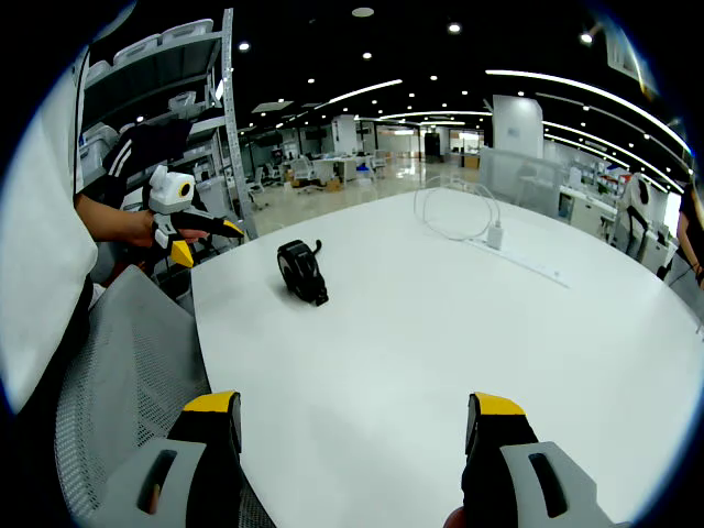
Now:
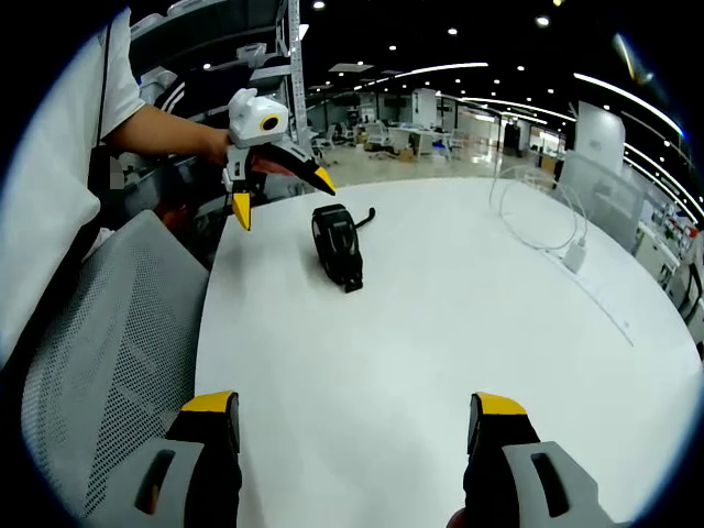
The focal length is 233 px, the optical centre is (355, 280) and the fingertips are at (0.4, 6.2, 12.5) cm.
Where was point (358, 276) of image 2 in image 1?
[323, 292]
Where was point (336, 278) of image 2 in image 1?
[306, 298]
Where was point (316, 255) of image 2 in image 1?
[284, 284]
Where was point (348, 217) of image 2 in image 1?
[307, 248]
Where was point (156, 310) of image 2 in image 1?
[159, 354]
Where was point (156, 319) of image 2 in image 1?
[160, 362]
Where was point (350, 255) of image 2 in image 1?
[313, 277]
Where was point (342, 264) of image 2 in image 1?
[309, 285]
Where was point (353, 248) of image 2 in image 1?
[315, 271]
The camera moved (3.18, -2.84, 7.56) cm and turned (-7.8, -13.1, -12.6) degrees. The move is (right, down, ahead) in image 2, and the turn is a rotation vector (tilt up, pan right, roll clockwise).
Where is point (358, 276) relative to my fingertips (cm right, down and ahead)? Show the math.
Match in image 1: (323, 292)
Lens distortion: small
With the camera's turn undone = (323, 292) rotated by (7.8, 13.1, 12.6) degrees = (378, 259)
Disparity in x = 378 − 358 = 20 px
Pixels from centre = 378 − 355 = 23 px
Depth = (focal length × move right − pixels from centre × move ahead) / disparity = (233 × 3.18 − 23 × 7.56) / 20 = (740.94 − 173.88) / 20 = 567.06 / 20 = 28.4 cm
Right of the camera = (x − centre x) × depth / focal length = (358 − 355) × 28.4 / 233 = 0.4 cm
Down from the camera = (y − centre y) × depth / focal length = (276 − 280) × 28.4 / 233 = -0.5 cm
Offset = (right, down, depth) − fingertips = (0.4, -0.5, 28.4) − (0.4, 6.2, 12.5) = (0.0, -6.7, 15.9) cm
If I closed now, would that point be between the fingertips? no
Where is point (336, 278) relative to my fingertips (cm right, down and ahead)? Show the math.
Match in image 1: (306, 298)
Lens distortion: small
With the camera's turn undone = (306, 298) rotated by (7.8, 13.1, 12.6) degrees = (360, 261)
Disparity in x = 360 − 336 = 24 px
Pixels from centre = 360 − 355 = 5 px
Depth = (focal length × move right − pixels from centre × move ahead) / disparity = (233 × 3.18 − 5 × 7.56) / 24 = (740.94 − 37.8) / 24 = 703.14 / 24 = 29.3 cm
Right of the camera = (x − centre x) × depth / focal length = (336 − 355) × 29.3 / 233 = -2.4 cm
Down from the camera = (y − centre y) × depth / focal length = (278 − 280) × 29.3 / 233 = -0.3 cm
Offset = (right, down, depth) − fingertips = (-2.4, -0.3, 29.3) − (0.4, 6.2, 12.5) = (-2.8, -6.5, 16.8) cm
If I closed now, would that point be between the fingertips? no
